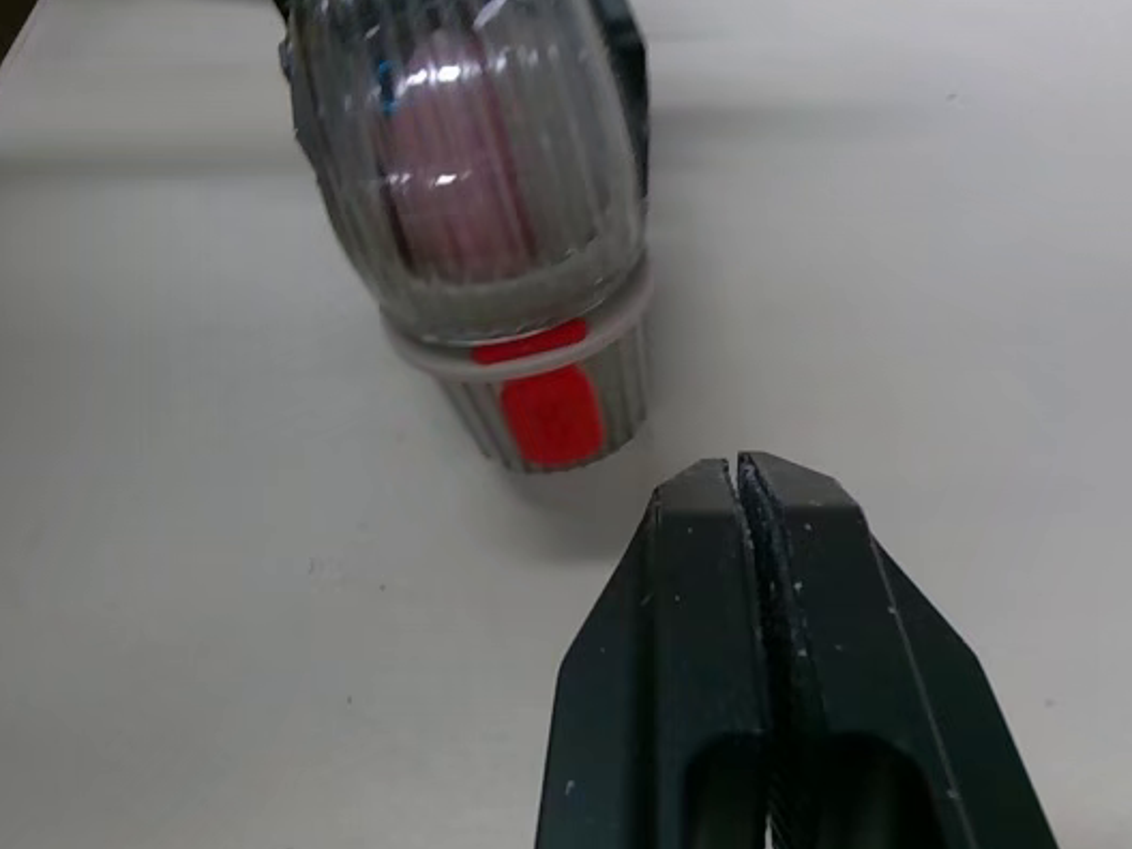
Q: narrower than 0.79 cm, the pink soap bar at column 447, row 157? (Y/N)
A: N
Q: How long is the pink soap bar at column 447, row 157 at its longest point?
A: about 3 cm
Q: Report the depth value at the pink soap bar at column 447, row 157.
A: about 12 cm
